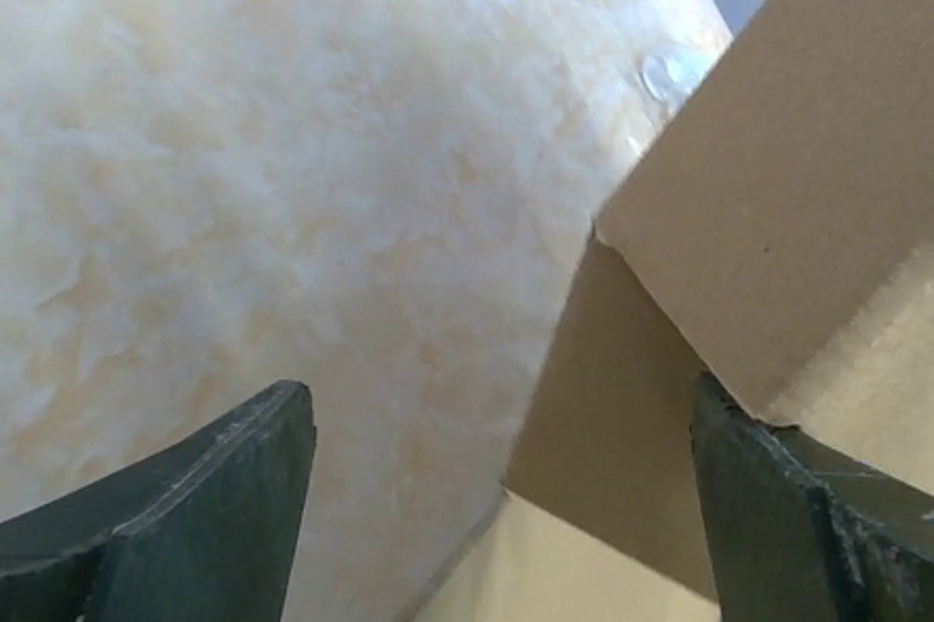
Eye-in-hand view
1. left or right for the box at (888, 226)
Right
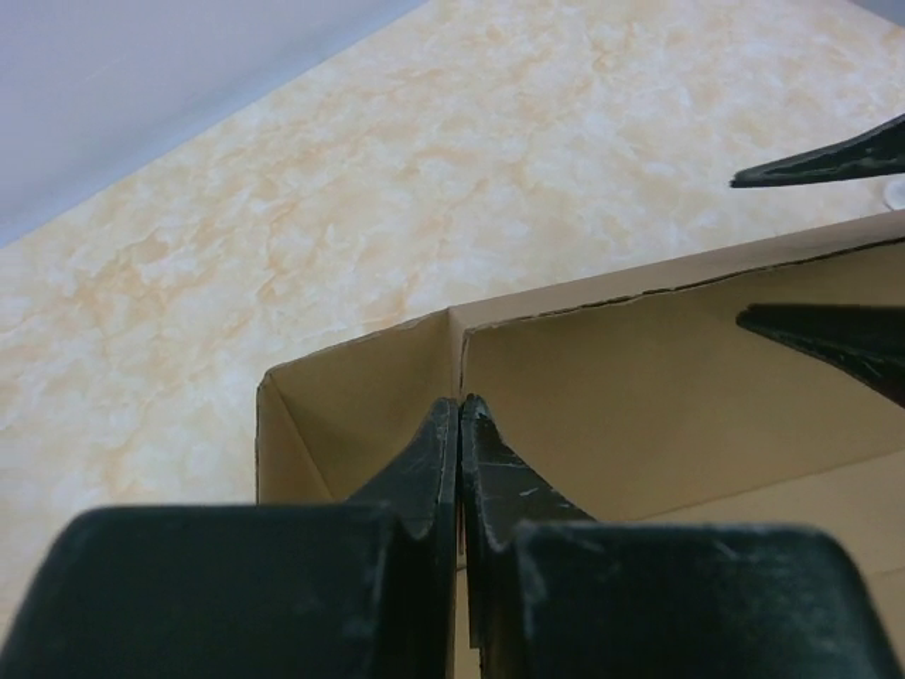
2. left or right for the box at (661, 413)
Right
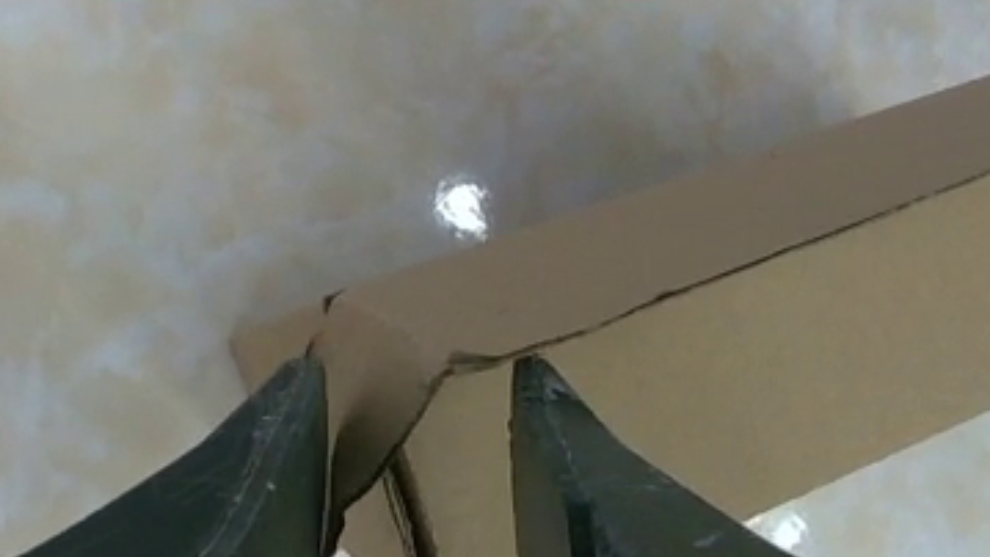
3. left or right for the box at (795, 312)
Right
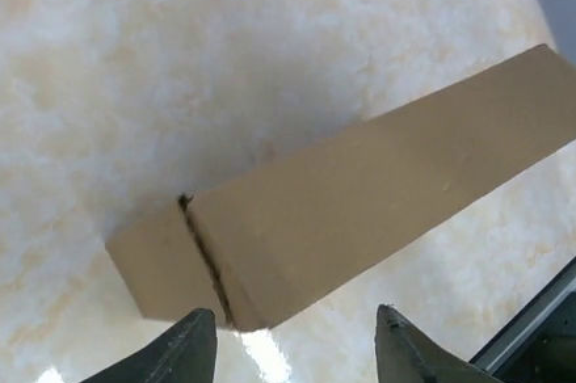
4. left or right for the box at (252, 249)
Left
